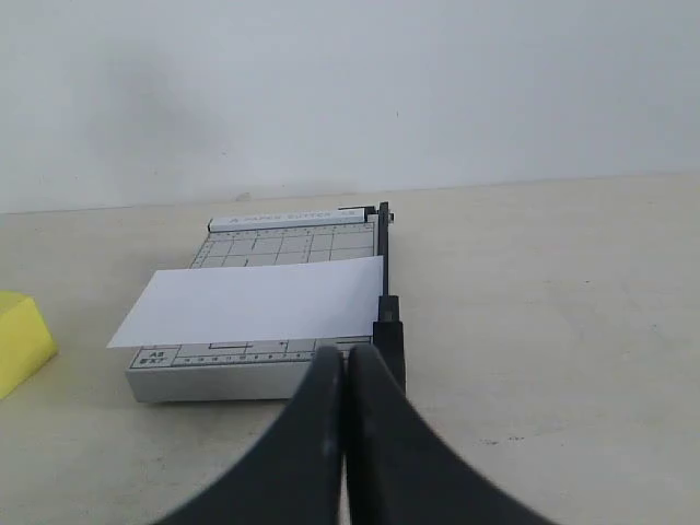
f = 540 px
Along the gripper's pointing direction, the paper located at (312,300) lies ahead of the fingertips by 11 inches.
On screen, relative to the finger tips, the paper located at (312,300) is higher.
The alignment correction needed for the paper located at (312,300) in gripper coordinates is 1 inch left and 5 inches down.
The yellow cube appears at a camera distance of 18 inches.
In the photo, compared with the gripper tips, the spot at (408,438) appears lower.
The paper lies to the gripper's left.
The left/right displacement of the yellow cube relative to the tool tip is 10 inches left.
